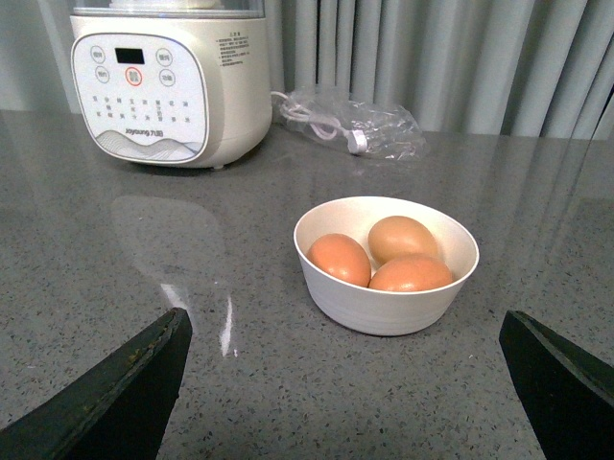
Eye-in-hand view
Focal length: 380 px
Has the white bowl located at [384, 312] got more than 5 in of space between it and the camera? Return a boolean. True
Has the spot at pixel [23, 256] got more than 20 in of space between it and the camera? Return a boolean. False
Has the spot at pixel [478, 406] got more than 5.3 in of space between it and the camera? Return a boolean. True
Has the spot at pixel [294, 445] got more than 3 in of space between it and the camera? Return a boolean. True
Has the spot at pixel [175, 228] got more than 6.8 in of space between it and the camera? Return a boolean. True
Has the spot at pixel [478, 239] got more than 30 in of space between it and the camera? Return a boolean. False
